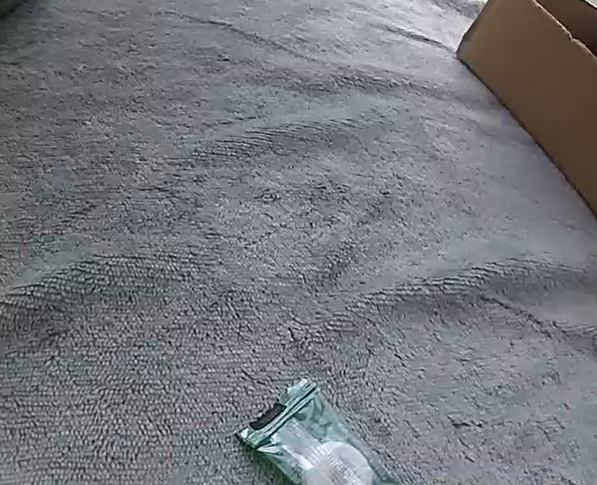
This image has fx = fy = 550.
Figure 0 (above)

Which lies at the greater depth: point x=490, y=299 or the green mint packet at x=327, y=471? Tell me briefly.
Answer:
I think point x=490, y=299.
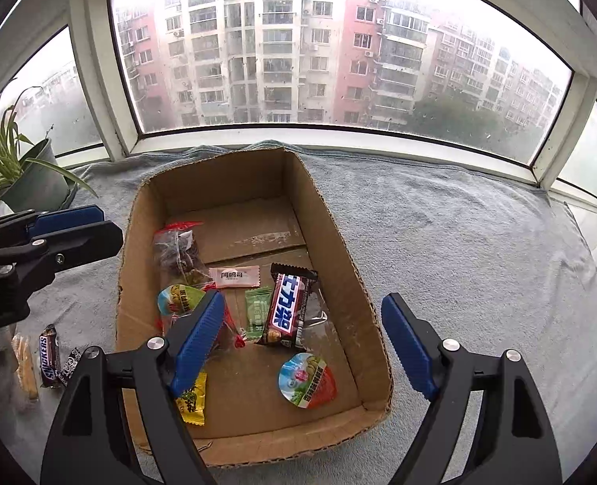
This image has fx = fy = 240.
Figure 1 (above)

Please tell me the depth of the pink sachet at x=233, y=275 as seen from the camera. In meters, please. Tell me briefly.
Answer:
Looks like 0.219 meters.
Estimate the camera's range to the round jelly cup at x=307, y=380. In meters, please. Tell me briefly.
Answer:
0.148 meters or so.
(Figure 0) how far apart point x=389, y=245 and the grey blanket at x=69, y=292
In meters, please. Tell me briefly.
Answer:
They're about 0.106 meters apart.
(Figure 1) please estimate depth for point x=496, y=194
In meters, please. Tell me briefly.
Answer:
Maybe 0.313 meters.
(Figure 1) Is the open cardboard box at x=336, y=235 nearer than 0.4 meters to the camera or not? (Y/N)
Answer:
Y
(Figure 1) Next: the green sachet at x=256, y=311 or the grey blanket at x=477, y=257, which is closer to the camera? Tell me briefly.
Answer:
The green sachet is nearer the lens.
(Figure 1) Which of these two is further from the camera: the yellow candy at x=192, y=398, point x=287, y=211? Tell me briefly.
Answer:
Point x=287, y=211, I'd say.
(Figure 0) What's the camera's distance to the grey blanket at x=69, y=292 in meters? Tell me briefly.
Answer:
It's roughly 0.138 meters from the lens.
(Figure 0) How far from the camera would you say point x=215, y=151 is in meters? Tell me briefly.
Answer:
Approximately 0.190 meters.
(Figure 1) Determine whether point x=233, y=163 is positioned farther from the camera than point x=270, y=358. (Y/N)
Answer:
Y
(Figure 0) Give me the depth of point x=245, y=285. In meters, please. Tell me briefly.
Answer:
0.158 meters, roughly.
